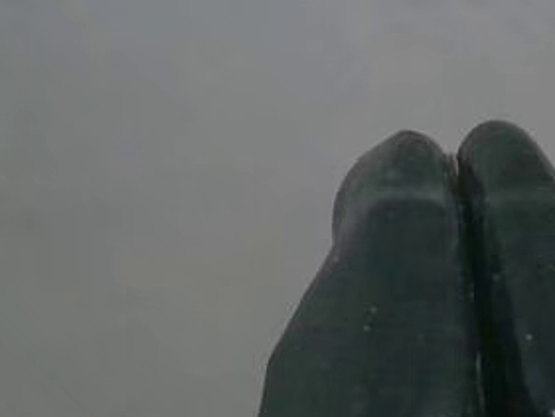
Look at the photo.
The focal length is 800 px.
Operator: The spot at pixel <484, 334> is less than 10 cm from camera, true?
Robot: Yes
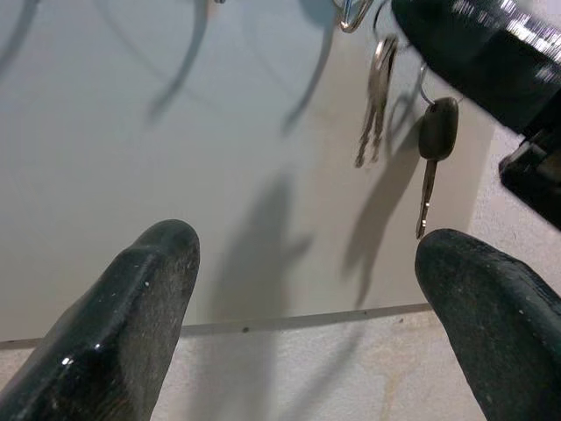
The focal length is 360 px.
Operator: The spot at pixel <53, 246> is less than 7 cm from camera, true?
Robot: No
